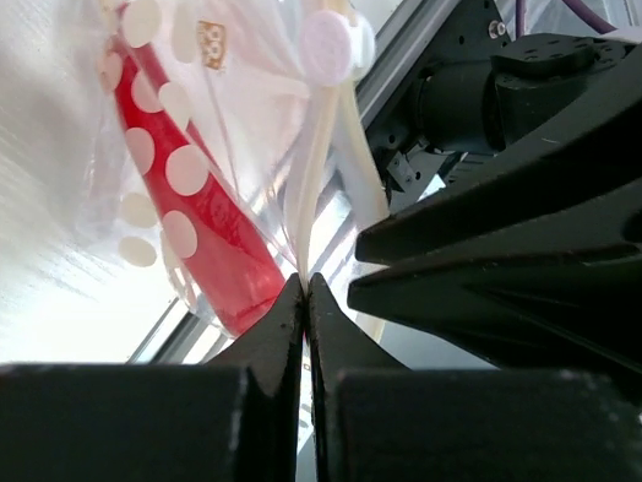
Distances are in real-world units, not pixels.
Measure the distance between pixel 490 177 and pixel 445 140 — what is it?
221mm

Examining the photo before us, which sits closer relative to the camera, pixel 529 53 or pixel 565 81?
pixel 565 81

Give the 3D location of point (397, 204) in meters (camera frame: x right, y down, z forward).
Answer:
(0.055, -0.027, 0.344)

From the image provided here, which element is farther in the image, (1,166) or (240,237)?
(1,166)

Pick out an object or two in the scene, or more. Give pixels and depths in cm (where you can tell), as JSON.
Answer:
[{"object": "red chili pepper", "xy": [190, 225], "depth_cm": 17.1}, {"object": "zip-top bag", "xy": [244, 91]}, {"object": "white zipper strip", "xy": [319, 151]}]

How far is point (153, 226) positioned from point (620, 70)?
211 millimetres

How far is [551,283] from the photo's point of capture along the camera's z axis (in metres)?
0.11

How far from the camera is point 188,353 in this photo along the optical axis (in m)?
0.28

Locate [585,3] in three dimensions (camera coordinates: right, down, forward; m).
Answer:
(0.261, -0.235, 0.463)

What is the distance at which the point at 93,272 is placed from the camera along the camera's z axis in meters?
0.24

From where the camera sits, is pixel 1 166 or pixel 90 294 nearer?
pixel 1 166

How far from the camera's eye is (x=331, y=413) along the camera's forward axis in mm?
40

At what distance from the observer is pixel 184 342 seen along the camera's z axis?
0.28 metres

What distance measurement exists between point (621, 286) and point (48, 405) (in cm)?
10.7

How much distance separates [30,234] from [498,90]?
267 millimetres

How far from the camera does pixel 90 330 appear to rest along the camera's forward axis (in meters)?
0.24

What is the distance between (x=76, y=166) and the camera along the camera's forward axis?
22.5 cm

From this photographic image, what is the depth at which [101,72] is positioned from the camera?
216mm
